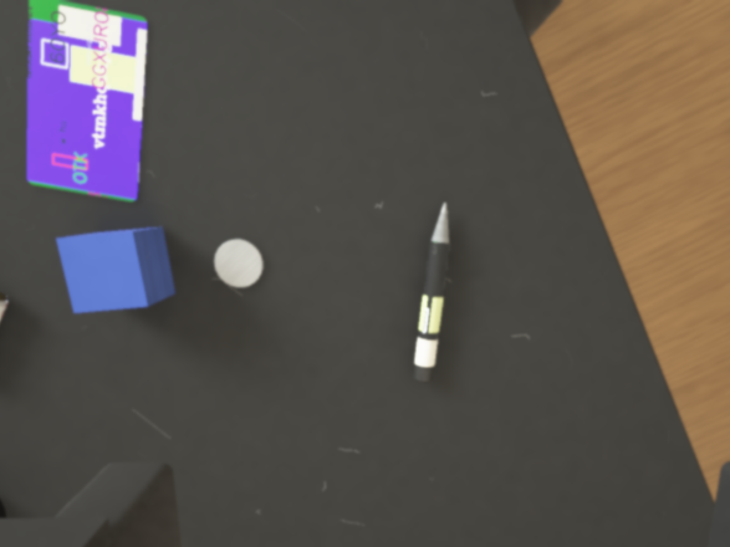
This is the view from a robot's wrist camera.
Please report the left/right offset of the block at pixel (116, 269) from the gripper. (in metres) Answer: left 0.138m
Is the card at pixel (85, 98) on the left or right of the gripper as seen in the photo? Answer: left
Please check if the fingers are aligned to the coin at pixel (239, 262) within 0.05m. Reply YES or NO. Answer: NO
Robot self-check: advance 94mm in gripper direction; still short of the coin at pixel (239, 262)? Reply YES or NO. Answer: YES
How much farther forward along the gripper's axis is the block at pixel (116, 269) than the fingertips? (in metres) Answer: 0.167m
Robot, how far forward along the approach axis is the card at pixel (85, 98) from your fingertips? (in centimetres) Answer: 20.2cm
